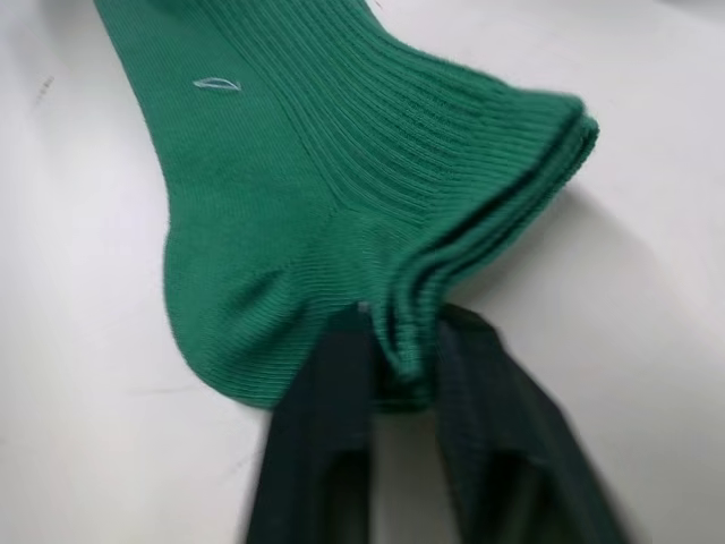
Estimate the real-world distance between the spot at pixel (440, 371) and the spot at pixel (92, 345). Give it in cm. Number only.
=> 10
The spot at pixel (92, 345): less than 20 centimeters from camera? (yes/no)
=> yes
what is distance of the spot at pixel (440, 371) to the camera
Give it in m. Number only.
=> 0.07
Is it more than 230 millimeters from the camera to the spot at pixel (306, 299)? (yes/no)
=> no
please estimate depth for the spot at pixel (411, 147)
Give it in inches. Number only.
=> 4
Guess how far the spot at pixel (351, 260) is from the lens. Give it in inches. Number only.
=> 4
